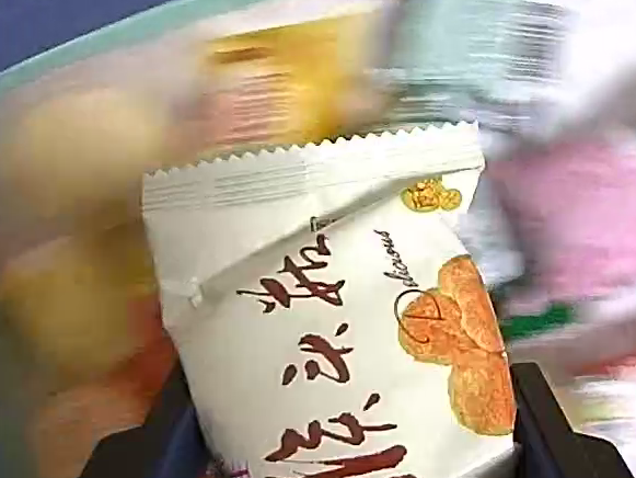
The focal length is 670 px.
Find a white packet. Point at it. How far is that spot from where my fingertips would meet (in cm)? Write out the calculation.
Where the fingertips would meet: pixel (354, 381), depth ≈ 12.9 cm
White packet: pixel (327, 317), depth ≈ 10.5 cm
Ahead = object depth − fingertip depth = 10.5 − 12.9 = -2.4 cm
Right of the fingertips ≈ -0.4 cm
Down from the fingertips ≈ -1.7 cm
Distance = √(ahead² + right² + down²) = √((-2.4)² + (-0.4)² + (-1.7)²) = 3.0 cm
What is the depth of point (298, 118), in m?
0.201
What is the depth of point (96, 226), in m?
0.205
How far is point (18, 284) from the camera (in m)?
0.203
